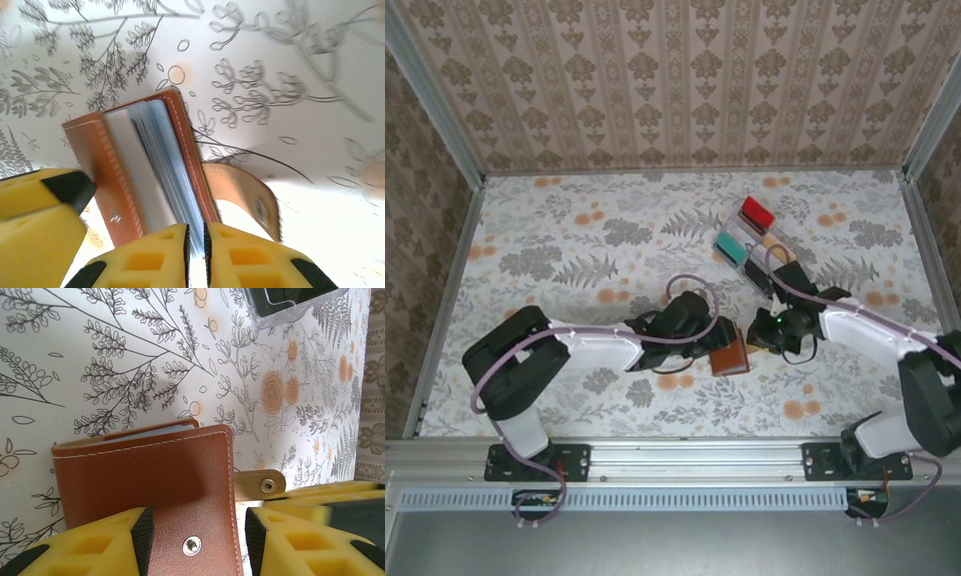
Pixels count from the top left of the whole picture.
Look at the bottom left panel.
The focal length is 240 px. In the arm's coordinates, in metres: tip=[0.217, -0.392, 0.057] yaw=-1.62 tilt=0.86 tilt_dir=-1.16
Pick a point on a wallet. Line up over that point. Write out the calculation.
Wallet: at (144, 474)
Where the gripper would land: (181, 510)
Offset right in the image ≈ -0.013 m
Offset up in the image ≈ 0.018 m
Image right, in the arm's axes = (cos(yaw), sin(yaw)) = (cos(-1.62), sin(-1.62)) = (-0.049, -0.999)
Image up, in the arm's axes = (-sin(yaw), cos(yaw)) = (0.999, -0.049)
Move = offset right × image right + offset up × image up = -0.013 × (-0.049, -0.999) + 0.018 × (0.999, -0.049) = (0.019, 0.012) m
New position = tip + move = (0.217, -0.392) + (0.019, 0.012) = (0.236, -0.380) m
Length of the move = √(0.019² + 0.012²) = 0.022 m
Lined up already (within 0.02 m)? 0.022 ≥ 0.02, so no
